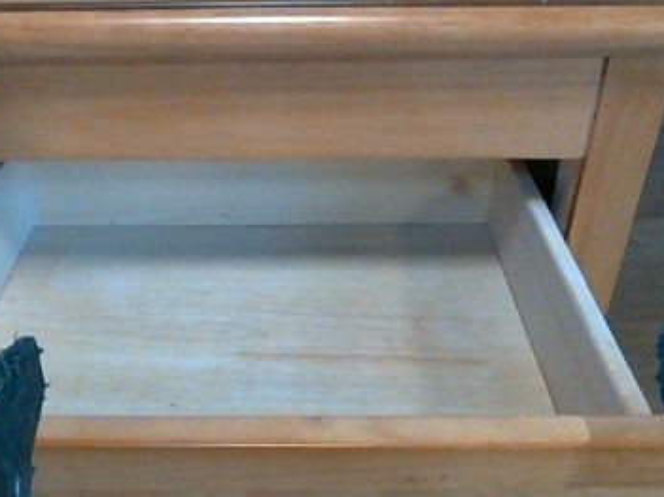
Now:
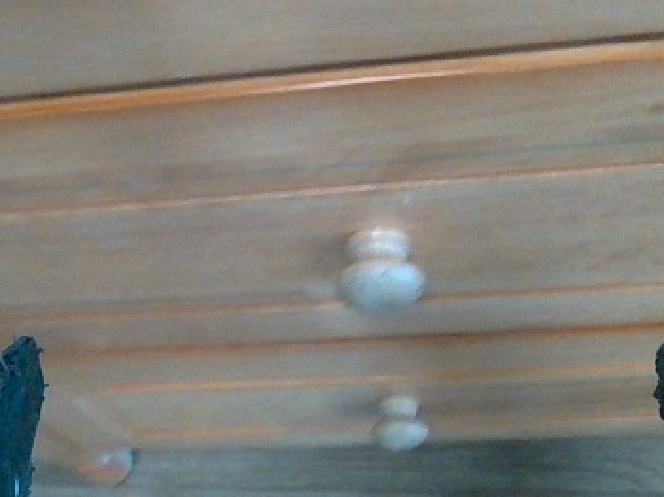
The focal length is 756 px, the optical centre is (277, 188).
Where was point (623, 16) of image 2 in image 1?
[340, 148]
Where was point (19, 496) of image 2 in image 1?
on the gripper
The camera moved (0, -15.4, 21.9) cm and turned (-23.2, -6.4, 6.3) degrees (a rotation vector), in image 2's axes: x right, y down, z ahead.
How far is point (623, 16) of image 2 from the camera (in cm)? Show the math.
Same point in image 1: (340, 148)
Lens distortion: small
Without the rotation = (340, 148) rotated by (23.2, 6.4, -6.3) degrees = (416, -201)
Disparity in y = -201 - 16 = -217 px
Pixels from centre = -201 - 188 = -389 px
Depth = (focal length * move down - pixels from centre * move ahead) / disparity = (756 * (-15.4) - (-389) * 21.9) / (-217) = (-11642.4 - (-8519.1)) / (-217) = -3123.3 / (-217) = 14.4 cm
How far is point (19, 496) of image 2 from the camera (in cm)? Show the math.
Same point in image 1: it moves with the camera, so can't triangulate
Estimated depth ~ 9.2 cm
